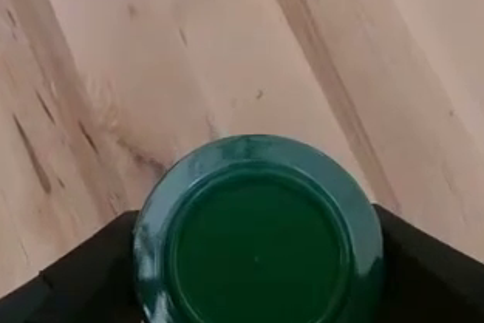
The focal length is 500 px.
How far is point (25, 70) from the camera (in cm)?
20.9
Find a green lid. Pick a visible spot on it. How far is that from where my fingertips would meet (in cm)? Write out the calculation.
Where the fingertips would meet: pixel (254, 233), depth ~ 11.0 cm
Green lid: pixel (260, 240), depth ~ 8.5 cm
Forward = object depth - fingertip depth = 8.5 - 11.0 = -2.5 cm
Right of the fingertips ~ -0.1 cm
Down from the fingertips ~ -0.3 cm
Straight-line distance = sqrt(forward**2 + right**2 + down**2) = sqrt((-2.5)**2 + (-0.1)**2 + (-0.3)**2) = 2.5 cm
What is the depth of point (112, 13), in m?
0.211
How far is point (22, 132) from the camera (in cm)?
20.4
